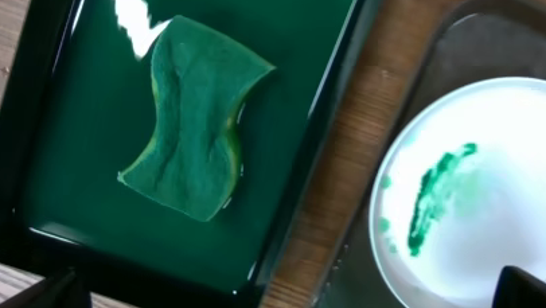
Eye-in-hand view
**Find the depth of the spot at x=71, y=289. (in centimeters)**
approximately 9.2 centimeters

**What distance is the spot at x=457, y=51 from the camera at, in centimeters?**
approximately 29.0 centimeters

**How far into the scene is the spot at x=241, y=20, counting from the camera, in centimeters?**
approximately 28.6 centimeters

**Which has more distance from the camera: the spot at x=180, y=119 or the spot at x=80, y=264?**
the spot at x=80, y=264

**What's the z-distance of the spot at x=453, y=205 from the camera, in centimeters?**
approximately 30.9 centimeters

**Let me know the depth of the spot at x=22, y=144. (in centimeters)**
approximately 29.1 centimeters

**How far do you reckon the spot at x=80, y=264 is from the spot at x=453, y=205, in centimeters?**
approximately 26.6 centimeters

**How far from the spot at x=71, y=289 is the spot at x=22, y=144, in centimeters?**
approximately 23.7 centimeters

